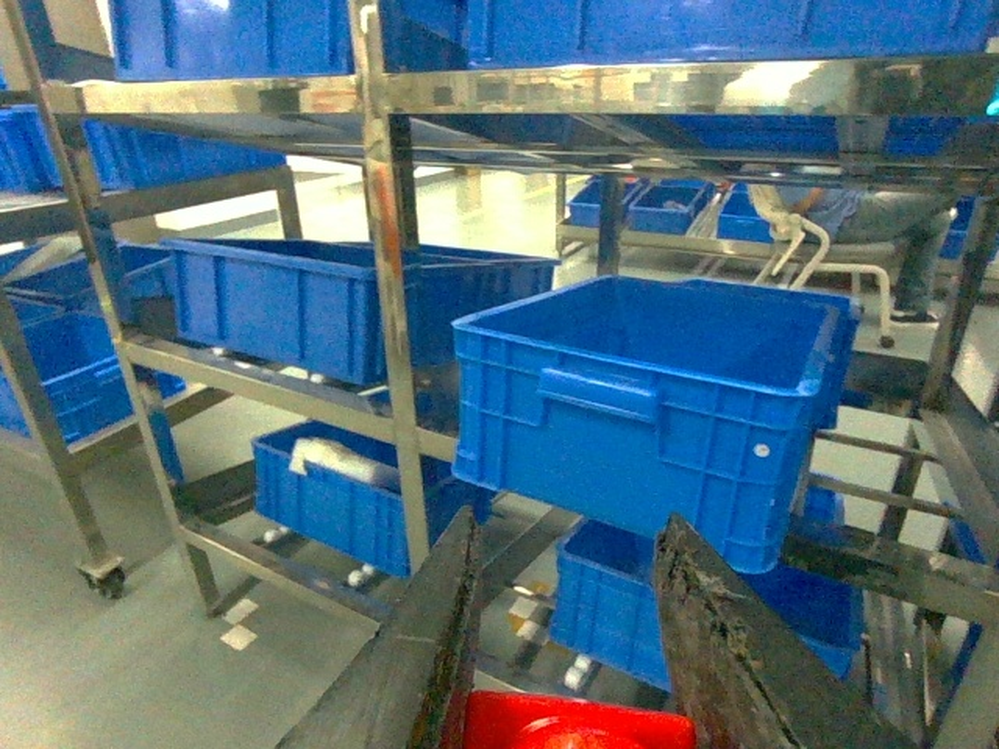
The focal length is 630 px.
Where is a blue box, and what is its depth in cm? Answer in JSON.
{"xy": [664, 401], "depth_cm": 51.4}
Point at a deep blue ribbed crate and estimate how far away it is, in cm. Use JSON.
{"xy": [289, 303], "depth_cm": 95.1}
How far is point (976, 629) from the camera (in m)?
0.60
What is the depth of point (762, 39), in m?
0.50
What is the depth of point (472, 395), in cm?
61.6
